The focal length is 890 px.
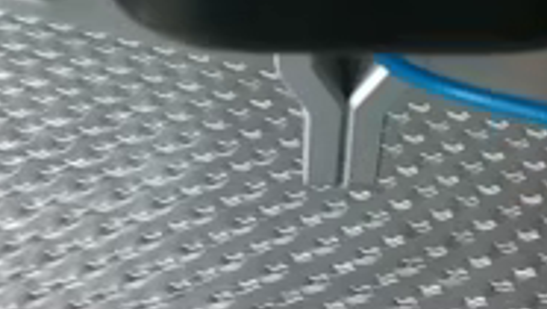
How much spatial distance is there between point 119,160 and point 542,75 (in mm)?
226

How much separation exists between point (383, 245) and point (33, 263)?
162mm

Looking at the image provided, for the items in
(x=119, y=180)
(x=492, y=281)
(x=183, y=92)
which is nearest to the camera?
(x=492, y=281)

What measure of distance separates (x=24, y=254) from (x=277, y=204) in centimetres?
12.0

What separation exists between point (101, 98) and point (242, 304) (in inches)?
5.39

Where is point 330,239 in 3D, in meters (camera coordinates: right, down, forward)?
(0.027, 0.040, 0.421)

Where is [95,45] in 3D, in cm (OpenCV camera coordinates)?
(-9.7, -5.9, 48.5)

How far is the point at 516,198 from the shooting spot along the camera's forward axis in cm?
43.2

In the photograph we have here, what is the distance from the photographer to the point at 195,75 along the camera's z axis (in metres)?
0.474

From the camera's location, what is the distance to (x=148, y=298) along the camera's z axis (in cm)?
40.5

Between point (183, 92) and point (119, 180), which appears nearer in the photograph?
point (119, 180)

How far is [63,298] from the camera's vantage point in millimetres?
406

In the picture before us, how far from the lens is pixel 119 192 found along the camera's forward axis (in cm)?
43.5

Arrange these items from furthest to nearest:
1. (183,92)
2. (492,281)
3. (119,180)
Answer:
(183,92)
(119,180)
(492,281)

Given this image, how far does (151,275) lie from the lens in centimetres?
41.2

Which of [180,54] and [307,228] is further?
[180,54]

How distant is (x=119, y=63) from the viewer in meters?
0.478

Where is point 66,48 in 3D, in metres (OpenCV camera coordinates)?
(-0.112, -0.058, 0.483)

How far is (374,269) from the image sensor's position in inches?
16.26

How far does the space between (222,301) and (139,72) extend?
0.456 feet

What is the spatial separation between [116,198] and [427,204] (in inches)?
5.92

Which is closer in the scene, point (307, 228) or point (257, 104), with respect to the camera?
point (307, 228)

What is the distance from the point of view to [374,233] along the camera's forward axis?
1.385ft
